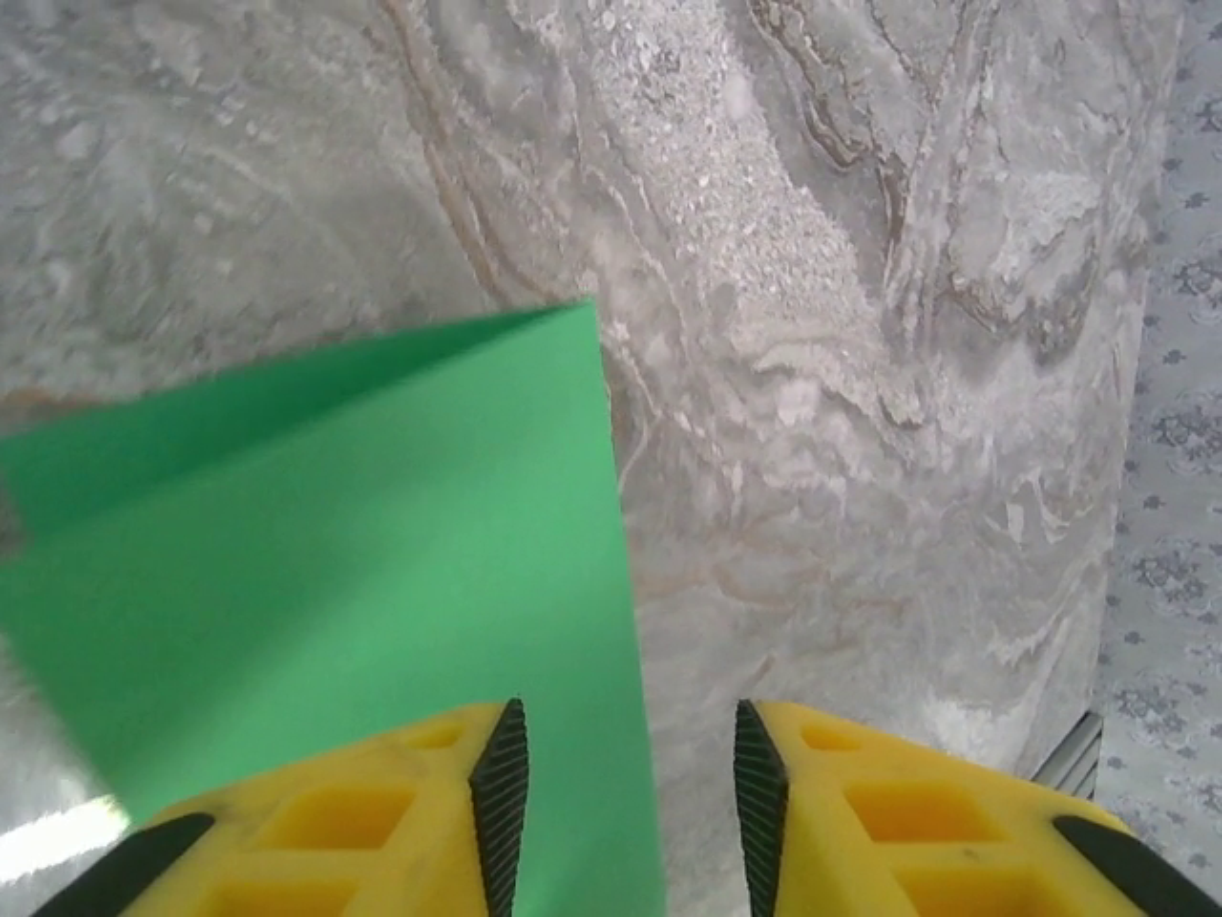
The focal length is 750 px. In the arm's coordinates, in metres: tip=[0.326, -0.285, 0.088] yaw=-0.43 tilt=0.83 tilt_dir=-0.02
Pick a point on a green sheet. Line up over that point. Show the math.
Green sheet: pixel (291, 558)
Going straight down, the gripper lands at: (374, 607)
Error right in the image ≈ -0.015 m
Error up in the image ≈ 0.013 m
Image right, in the arm's axes = (cos(yaw), sin(yaw)) = (cos(-0.43), sin(-0.43)) = (0.909, -0.417)
Image up, in the arm's axes = (-sin(yaw), cos(yaw)) = (0.417, 0.909)
Move = error right × image right + error up × image up = -0.015 × (0.909, -0.417) + 0.013 × (0.417, 0.909) = (-0.008, 0.018) m
New position = tip + move = (0.326, -0.285) + (-0.008, 0.018) = (0.318, -0.267) m
Distance to move = √((-0.008)² + 0.018²) = 0.01970 m
Already lined up (within 0.02 m)? 0.01970 < 0.02, so yes
